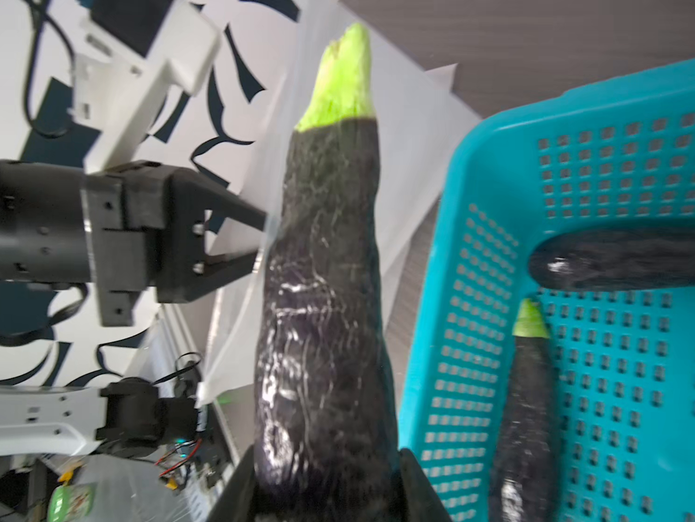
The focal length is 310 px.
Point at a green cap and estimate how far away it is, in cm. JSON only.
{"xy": [528, 324], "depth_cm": 23.8}
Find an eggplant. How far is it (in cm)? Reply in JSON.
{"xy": [653, 256], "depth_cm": 18.9}
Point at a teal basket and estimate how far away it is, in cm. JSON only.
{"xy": [681, 367], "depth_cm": 19.8}
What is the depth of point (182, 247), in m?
0.167
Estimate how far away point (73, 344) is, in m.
0.628
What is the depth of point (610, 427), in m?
0.212
